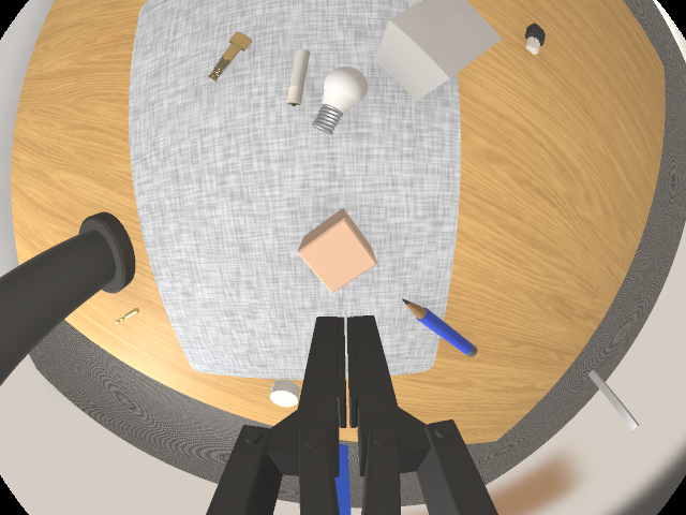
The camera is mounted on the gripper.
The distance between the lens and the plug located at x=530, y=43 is 12.5 cm.
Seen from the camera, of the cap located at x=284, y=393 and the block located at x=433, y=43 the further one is the cap.
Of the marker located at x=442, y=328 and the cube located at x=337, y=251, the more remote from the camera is the marker.
